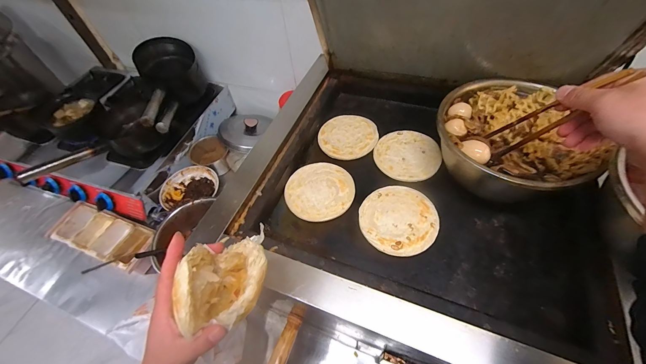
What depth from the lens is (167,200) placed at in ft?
2.69

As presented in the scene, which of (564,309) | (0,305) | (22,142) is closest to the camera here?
(564,309)

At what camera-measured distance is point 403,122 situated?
632 millimetres

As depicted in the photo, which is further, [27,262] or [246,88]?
[246,88]

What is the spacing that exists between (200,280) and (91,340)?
1.49 m

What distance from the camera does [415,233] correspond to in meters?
0.47

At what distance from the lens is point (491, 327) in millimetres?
343

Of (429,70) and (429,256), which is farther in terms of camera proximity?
(429,70)

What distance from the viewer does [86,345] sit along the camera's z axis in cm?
125.5

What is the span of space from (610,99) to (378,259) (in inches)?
13.24

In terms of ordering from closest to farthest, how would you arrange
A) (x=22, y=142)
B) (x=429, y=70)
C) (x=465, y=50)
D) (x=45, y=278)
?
(x=465, y=50), (x=429, y=70), (x=45, y=278), (x=22, y=142)

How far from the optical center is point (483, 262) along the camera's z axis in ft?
1.44

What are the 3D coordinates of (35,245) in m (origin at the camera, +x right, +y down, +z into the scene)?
(-0.830, 0.184, 0.786)

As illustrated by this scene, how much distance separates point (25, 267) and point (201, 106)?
0.66 m

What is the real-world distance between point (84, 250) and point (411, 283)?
827 mm

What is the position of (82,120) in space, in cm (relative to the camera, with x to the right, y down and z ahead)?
(-75.1, -19.2, 85.2)

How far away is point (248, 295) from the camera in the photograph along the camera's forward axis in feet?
0.93

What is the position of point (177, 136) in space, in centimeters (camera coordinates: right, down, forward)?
(-46.6, -14.6, 87.2)

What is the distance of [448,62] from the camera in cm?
54.1

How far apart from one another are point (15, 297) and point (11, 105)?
113.3 cm

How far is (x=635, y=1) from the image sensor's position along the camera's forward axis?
335mm

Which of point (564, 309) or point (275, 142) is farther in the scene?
point (275, 142)

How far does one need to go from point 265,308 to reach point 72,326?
4.134ft
